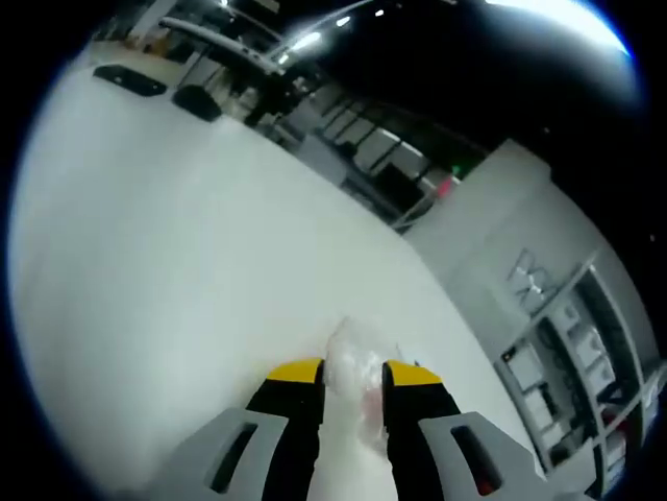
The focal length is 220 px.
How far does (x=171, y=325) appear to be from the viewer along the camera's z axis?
73mm

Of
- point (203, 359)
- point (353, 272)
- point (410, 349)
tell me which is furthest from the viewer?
point (353, 272)

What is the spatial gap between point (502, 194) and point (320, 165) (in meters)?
2.01

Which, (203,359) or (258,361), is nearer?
(203,359)

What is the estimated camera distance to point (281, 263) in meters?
0.17

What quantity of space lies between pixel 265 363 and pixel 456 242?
2.45m

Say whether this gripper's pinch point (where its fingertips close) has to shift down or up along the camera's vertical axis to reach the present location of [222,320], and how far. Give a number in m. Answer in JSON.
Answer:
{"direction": "up", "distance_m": 0.023}

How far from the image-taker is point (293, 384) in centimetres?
7.5

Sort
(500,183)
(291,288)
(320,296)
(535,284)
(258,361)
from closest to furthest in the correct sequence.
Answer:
(258,361), (291,288), (320,296), (535,284), (500,183)

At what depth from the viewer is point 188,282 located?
9.5 centimetres

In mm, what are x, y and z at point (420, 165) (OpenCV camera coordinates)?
(1205, -1573, 3345)

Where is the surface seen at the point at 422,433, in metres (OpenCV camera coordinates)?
(0.022, 0.052, 0.048)

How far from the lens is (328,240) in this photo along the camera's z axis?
0.28m

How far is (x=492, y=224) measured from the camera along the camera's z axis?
2.00m

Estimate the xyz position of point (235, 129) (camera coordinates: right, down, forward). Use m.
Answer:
(-0.208, -0.237, 0.316)

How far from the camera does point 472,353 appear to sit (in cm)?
48.5

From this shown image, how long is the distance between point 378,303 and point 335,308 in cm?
9.1

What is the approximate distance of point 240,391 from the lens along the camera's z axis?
79 mm

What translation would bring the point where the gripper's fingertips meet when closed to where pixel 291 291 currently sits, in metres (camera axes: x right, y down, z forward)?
(-0.054, -0.031, 0.032)

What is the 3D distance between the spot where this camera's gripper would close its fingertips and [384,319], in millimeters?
118

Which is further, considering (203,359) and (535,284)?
(535,284)

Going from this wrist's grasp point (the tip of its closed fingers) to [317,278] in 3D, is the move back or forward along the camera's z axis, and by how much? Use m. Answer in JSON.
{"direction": "forward", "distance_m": 0.073}

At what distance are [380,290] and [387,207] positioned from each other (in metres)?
2.20

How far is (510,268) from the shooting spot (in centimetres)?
193.9

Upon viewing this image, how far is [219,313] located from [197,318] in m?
0.01

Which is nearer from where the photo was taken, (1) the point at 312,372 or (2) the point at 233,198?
(1) the point at 312,372

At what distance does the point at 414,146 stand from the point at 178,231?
4.07 meters
